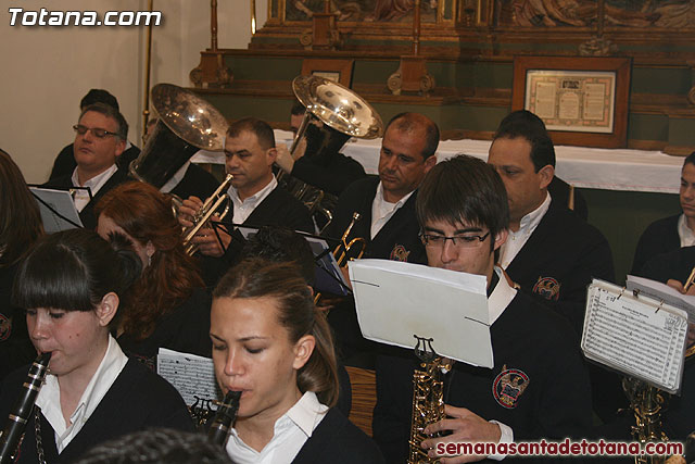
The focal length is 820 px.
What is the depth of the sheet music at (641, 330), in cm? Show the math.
Endpoints: (584, 317), (684, 355)
Physical size ≈ 24.4 cm
Size in the image = √((684 − 584)² + (355 − 317)²) = 107 px
Depth = focal length × physical size ÷ size in the image = 820 × 24.4 ÷ 107 = 187.0 cm
